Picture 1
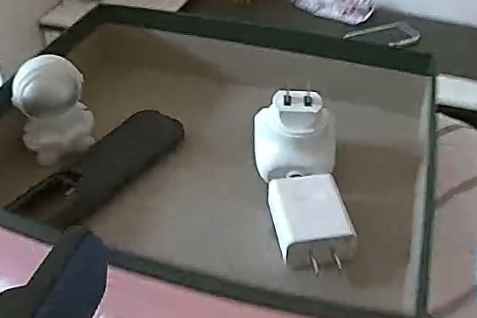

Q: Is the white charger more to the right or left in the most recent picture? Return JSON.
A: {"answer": "right"}
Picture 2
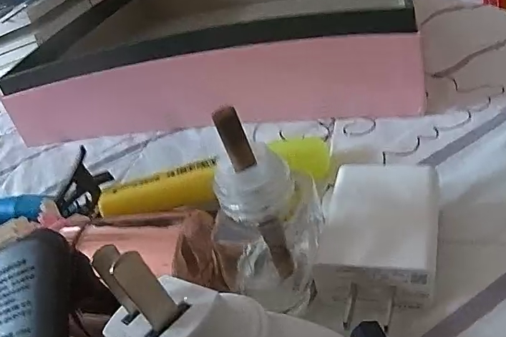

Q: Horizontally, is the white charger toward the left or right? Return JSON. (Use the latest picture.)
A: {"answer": "right"}
